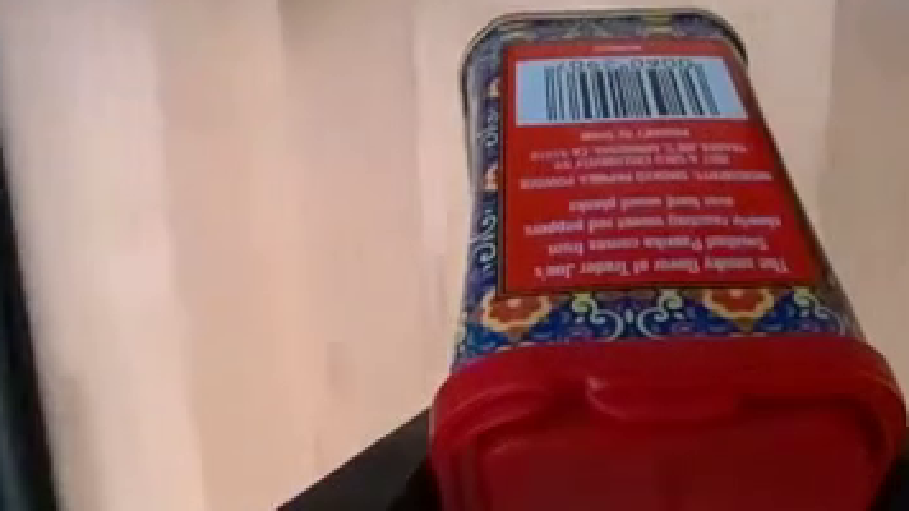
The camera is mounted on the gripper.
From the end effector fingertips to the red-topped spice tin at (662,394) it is 3.6 cm.
